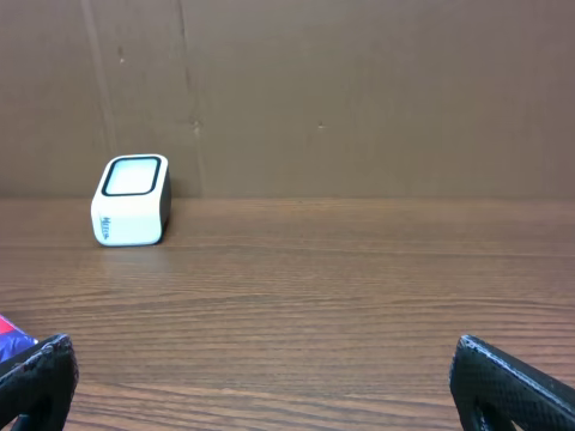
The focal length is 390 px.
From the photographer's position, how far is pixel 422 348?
0.339m

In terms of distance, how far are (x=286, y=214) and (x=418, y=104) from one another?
245mm

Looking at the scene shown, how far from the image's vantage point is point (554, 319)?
1.219 ft

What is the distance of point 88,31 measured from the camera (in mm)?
539

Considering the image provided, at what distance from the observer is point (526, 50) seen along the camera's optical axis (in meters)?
0.528

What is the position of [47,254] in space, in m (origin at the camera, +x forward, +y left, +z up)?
(0.483, 0.313, -0.051)

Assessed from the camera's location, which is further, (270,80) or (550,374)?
(270,80)

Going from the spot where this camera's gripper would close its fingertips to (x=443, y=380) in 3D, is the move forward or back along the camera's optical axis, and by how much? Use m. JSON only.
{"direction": "forward", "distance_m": 0.215}

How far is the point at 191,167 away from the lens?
0.623 meters

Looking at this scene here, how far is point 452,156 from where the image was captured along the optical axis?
59.4 centimetres

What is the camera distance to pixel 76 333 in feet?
1.164

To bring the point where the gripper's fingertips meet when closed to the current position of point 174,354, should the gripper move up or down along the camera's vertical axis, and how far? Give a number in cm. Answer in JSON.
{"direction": "down", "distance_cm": 8.7}

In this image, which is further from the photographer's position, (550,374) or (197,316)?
(197,316)

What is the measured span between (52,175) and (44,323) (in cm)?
36.8

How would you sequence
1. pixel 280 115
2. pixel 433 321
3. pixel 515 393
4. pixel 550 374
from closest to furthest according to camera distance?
pixel 515 393 < pixel 550 374 < pixel 433 321 < pixel 280 115

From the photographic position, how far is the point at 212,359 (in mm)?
327

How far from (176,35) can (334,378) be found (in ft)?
1.598

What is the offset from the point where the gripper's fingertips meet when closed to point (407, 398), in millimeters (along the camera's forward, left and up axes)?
(200, -96, -102)

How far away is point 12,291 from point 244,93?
39.3 cm

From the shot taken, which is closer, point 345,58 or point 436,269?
point 436,269

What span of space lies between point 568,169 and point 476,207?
0.147m

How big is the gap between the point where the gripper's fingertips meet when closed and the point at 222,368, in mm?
247

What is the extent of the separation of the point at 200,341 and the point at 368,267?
0.679 ft

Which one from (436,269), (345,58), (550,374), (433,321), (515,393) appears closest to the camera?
(515,393)

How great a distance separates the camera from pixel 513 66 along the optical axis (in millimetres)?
536

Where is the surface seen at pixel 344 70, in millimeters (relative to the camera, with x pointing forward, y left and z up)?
(548, -79, 204)

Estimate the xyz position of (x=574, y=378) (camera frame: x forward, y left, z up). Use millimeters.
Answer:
(312, -220, -126)
